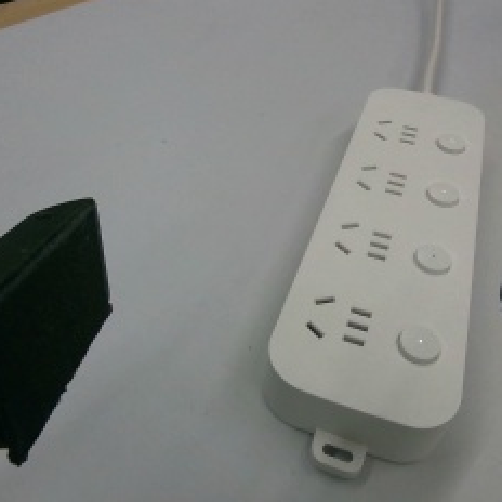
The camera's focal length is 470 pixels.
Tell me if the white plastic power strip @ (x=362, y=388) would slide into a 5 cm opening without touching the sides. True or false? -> False.
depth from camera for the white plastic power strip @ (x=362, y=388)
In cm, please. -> 16 cm.
